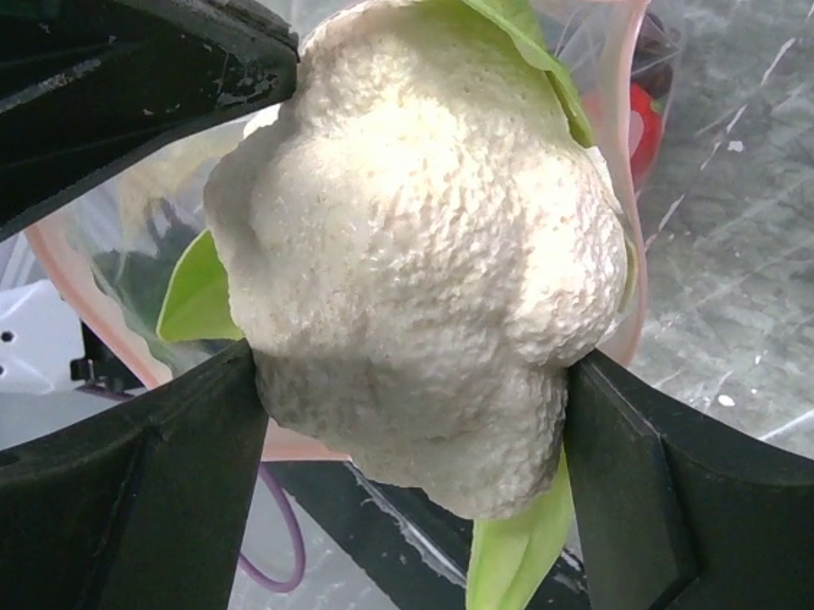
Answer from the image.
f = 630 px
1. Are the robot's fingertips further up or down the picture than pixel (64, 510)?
Up
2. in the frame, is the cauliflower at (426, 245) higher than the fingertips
Yep
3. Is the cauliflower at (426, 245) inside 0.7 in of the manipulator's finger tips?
Nope
